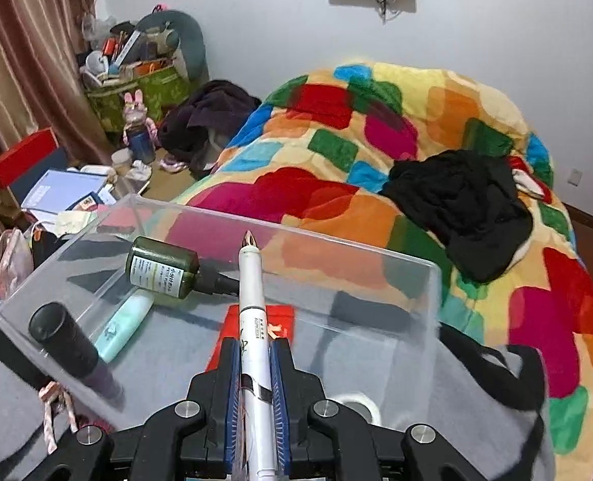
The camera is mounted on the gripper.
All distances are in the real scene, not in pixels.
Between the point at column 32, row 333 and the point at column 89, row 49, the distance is 2.20m.
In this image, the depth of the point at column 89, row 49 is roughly 1.44m.
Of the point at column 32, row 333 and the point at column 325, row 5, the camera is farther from the point at column 325, row 5.
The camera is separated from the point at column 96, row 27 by 1.36m.
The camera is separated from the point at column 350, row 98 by 0.70m.
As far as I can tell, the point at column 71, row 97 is 1.34m from the camera.
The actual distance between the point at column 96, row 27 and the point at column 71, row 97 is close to 0.55m.
